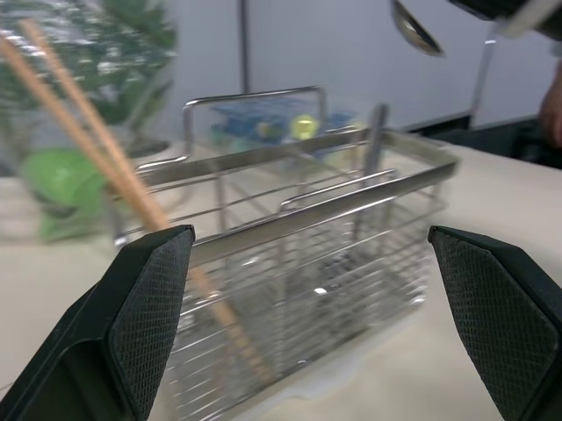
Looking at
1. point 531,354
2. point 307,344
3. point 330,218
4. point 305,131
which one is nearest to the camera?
point 531,354

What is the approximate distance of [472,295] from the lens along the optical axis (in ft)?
0.264

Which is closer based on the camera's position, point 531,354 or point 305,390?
point 531,354

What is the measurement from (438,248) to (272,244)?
84 mm

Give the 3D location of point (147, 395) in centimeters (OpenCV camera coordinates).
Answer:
(-2.7, 3.6, 6.8)

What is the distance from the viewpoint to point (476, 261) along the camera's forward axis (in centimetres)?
7.8

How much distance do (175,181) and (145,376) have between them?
142 mm

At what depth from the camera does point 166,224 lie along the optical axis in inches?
7.23

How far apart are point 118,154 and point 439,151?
0.608 feet

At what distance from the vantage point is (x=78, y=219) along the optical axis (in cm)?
34.8

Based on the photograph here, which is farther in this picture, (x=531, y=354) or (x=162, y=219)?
(x=162, y=219)

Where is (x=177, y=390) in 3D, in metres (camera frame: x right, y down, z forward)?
(-0.059, 0.103, 0.198)

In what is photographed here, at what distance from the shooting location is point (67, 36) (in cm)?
27.9

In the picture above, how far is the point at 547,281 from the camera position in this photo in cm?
6.5

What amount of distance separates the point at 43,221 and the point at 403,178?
35.1 centimetres

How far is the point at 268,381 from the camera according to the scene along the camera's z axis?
0.734 ft

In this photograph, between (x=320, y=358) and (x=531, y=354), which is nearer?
(x=531, y=354)

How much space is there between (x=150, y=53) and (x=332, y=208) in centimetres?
25.3

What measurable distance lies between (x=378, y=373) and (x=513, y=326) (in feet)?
0.628

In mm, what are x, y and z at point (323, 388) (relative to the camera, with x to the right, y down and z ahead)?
(28, 116, 225)

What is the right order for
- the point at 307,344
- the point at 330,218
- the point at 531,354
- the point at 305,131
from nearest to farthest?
1. the point at 531,354
2. the point at 330,218
3. the point at 307,344
4. the point at 305,131

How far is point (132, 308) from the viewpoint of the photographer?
0.205 ft

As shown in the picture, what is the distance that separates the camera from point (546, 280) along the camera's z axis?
65 mm
